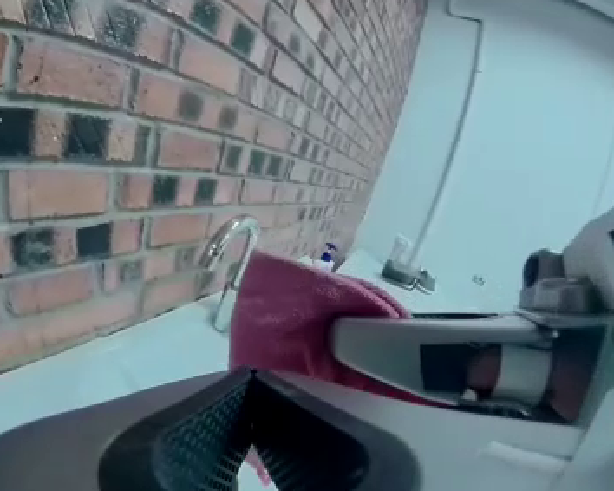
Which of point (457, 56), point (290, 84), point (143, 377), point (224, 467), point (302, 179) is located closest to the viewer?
point (224, 467)

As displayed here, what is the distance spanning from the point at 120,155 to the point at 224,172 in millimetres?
187

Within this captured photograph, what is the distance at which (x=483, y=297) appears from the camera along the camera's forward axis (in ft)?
4.601

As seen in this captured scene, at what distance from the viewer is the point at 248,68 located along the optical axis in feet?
1.149

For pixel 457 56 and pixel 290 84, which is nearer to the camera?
pixel 290 84

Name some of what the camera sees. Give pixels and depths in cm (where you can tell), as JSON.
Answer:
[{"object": "cloth", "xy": [288, 313]}, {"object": "faucet", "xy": [243, 228], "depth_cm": 36.8}]

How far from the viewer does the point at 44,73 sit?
0.128 m

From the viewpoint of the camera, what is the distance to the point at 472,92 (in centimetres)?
135.3

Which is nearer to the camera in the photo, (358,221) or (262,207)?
(262,207)

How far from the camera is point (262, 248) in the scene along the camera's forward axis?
0.653 m

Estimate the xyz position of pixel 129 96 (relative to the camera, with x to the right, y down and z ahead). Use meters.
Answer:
(-0.180, -0.163, 0.213)

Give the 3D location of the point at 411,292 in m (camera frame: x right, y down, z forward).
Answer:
(0.500, 0.218, 1.235)

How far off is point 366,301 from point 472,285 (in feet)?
5.241

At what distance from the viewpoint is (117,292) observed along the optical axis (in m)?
0.300

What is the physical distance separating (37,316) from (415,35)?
1.877m

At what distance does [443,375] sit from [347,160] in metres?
0.935

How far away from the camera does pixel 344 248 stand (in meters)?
1.577

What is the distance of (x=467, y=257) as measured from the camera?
146.0 centimetres
